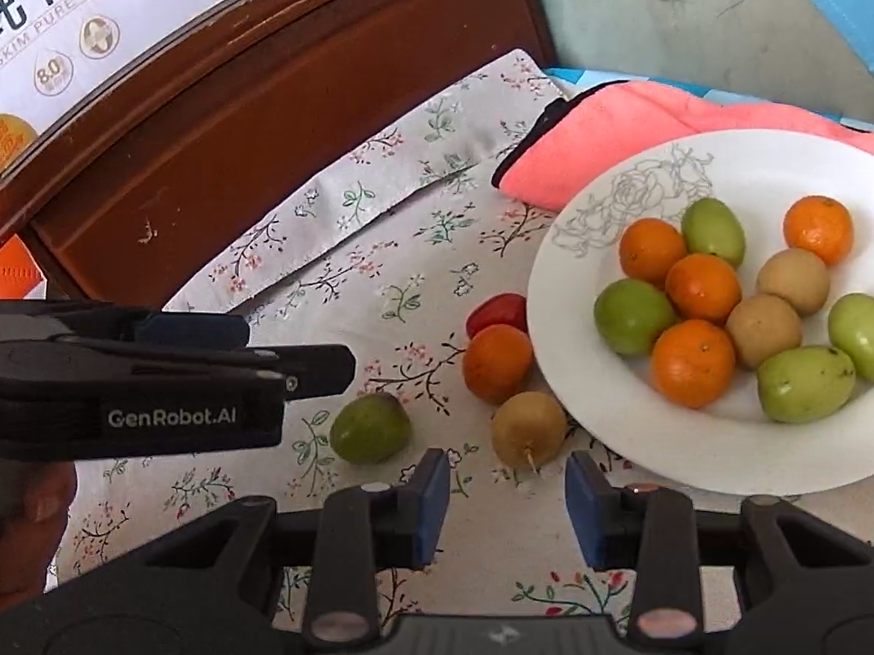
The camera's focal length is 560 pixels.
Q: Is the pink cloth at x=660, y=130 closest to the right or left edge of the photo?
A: right
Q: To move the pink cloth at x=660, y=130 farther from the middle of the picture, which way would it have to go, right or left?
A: right
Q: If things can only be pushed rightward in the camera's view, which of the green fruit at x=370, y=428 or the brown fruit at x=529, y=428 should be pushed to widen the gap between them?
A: the brown fruit
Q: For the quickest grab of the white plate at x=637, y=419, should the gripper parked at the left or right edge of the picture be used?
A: right
